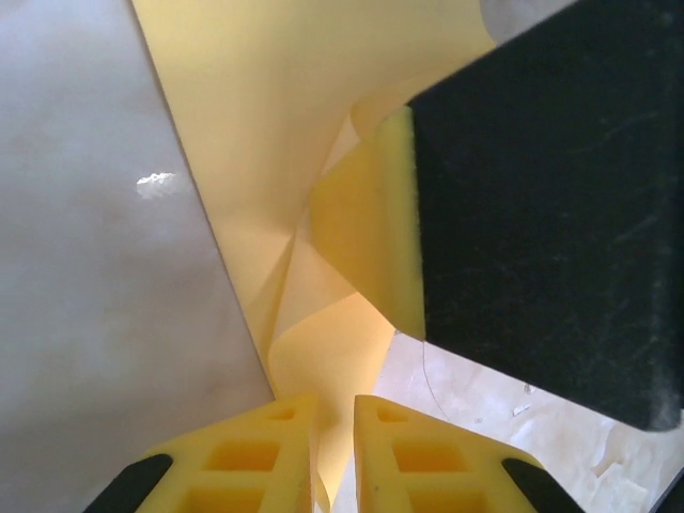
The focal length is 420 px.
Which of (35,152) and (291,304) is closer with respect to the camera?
(35,152)

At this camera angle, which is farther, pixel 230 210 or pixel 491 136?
pixel 230 210

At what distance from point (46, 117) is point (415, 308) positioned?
0.223 feet

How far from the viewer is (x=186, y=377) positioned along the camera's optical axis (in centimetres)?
8.8

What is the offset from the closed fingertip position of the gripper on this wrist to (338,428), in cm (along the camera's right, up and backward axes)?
(0.0, -1.0, -1.7)

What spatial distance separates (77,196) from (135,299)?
2.1 centimetres

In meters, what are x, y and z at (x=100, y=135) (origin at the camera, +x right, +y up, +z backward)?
(-0.042, 0.022, -0.074)

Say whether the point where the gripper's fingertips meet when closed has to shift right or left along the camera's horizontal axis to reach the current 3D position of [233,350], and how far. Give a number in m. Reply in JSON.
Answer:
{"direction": "left", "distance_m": 0.023}

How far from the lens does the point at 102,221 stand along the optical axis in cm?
7.6

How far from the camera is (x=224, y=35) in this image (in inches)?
3.27

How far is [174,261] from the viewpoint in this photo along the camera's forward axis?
0.275 ft

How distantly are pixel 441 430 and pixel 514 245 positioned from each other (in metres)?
0.04

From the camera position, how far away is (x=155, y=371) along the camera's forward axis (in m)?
0.08

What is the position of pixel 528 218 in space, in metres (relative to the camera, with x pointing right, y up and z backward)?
(0.023, 0.005, -0.050)

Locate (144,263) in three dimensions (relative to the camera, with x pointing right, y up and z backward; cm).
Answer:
(-3.7, -0.1, -8.1)

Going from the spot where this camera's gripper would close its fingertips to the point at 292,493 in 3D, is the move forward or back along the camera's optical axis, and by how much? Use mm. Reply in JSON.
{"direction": "back", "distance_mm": 39}

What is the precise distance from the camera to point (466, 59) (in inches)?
4.76

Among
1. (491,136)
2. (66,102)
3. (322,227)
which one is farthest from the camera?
(322,227)

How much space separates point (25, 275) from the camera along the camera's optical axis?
2.78 inches

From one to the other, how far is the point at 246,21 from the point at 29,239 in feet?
0.19

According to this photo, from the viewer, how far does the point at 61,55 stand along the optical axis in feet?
0.23

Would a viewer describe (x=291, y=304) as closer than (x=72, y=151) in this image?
No

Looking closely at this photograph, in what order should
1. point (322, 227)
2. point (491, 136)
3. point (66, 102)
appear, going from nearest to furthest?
1. point (491, 136)
2. point (66, 102)
3. point (322, 227)

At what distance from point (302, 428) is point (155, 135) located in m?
0.06

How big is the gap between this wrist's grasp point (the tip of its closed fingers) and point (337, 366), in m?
0.01

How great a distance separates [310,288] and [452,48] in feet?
0.26

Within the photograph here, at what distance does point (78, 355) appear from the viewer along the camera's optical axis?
0.08 meters
